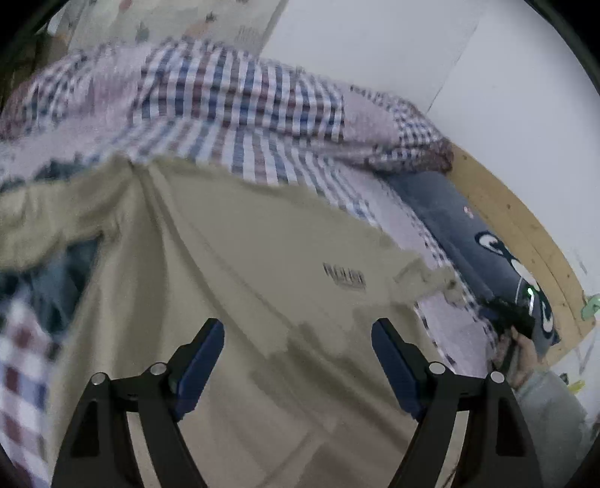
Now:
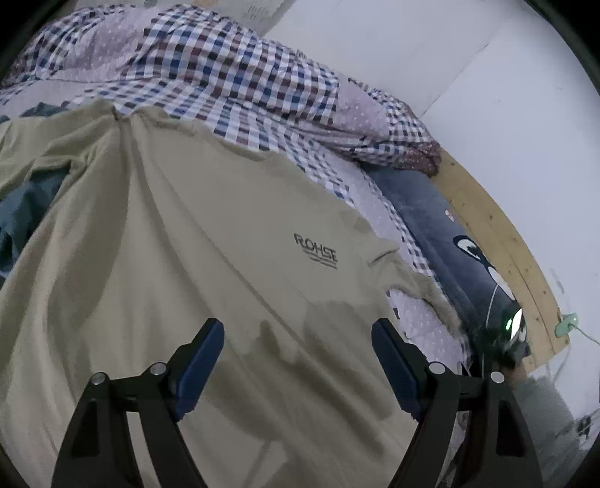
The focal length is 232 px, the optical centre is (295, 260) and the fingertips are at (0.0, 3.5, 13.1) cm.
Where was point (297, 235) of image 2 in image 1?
[325, 265]
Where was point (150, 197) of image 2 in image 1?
[185, 252]
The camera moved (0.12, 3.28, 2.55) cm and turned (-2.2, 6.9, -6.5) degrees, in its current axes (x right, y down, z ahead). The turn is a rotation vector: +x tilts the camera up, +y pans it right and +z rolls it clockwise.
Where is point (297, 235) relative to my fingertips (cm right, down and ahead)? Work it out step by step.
Same point in image 1: (325, 265)
Lens distortion: small
Corrected for the turn = (325, 265) rotated by (2.2, -6.9, 6.5) degrees = (297, 258)
Parallax in y = 258 - 235 = 23 px
Pixels from centre = 258 - 260 = -2 px
Depth = (focal length * move down - pixels from centre * move ahead) / parallax = (232 * 3.28 - (-2) * 2.55) / 23 = (760.96 - (-5.1)) / 23 = 766.06 / 23 = 33.3 cm
Right of the camera = (x - centre x) * depth / focal length = (297 - 295) * 33.3 / 232 = 0.3 cm
Down from the camera = (y - centre y) * depth / focal length = (235 - 260) * 33.3 / 232 = -3.6 cm
Offset = (right, down, depth) - fingertips = (0.3, -3.6, 33.3) - (0.0, 3.5, 13.1) = (0.3, -7.1, 20.2) cm
If I closed now, would that point be between the fingertips? no
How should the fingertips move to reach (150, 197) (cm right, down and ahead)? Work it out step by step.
Same point in image 1: (185, 252)
Lens distortion: too large to triangulate
Depth by eye: about 20.9 cm
Right of the camera: about -15.8 cm
Down from the camera: about -6.9 cm
Offset = (right, down, depth) - fingertips = (-15.8, -6.9, 20.9) - (0.0, 3.5, 13.1) = (-15.8, -10.4, 7.8) cm
If I closed now, would that point be between the fingertips? no
